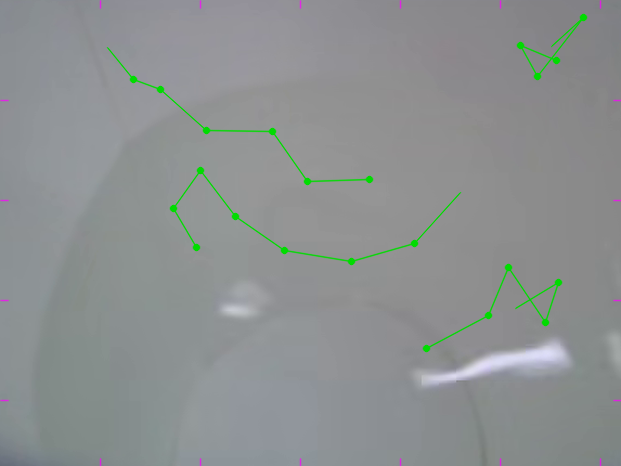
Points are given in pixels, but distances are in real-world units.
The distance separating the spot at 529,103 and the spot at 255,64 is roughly 12.8 cm.
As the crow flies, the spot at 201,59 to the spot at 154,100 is 3.0 cm.
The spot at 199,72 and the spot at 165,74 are 1.7 cm apart.
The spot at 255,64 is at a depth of 25.2 cm.
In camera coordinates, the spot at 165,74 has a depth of 25.5 cm.
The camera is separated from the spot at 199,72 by 25.4 cm.
